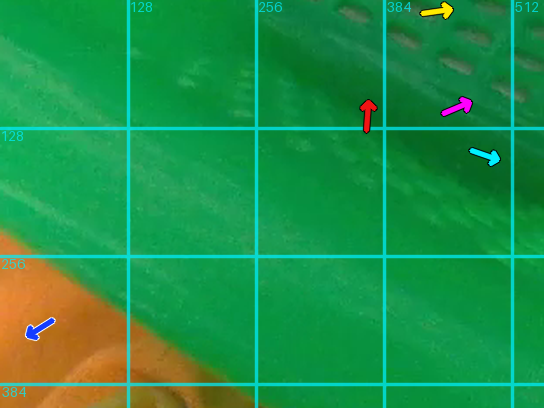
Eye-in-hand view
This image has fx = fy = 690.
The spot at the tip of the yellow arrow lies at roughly 140 mm from the camera.
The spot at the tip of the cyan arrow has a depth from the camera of 138 mm.
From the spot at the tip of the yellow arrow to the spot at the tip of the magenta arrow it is 19 mm.
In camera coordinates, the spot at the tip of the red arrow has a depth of 140 mm.
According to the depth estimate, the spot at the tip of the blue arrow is 142 mm from the camera.
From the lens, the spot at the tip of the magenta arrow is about 140 mm away.
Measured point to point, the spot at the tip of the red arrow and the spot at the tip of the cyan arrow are 27 mm apart.
